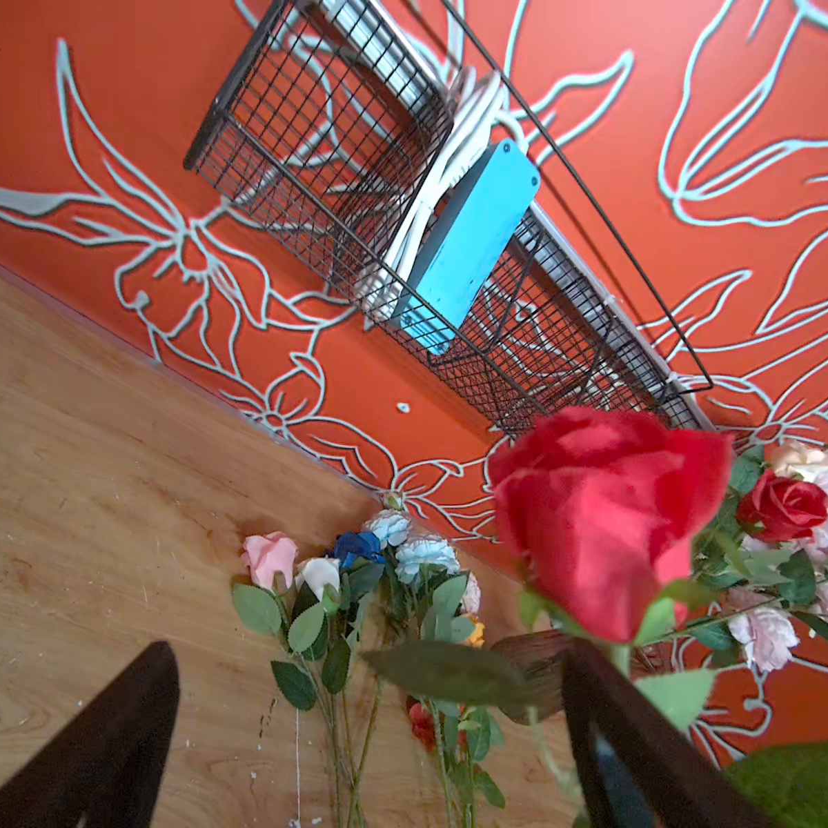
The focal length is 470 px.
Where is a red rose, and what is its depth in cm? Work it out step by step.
Position in the image: (786, 504)
Opposite edges: (774, 541), (793, 479)
Size in pixels = sqrt((793 - 774)**2 + (541 - 479)**2) = 65 px
True size ~ 5.1 cm
Distance = focal length * true size / size in pixels = 470 * 5.1 / 65 = 36.9 cm
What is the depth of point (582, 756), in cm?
7.5
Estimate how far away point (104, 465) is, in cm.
43.5
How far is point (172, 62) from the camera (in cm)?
37.7
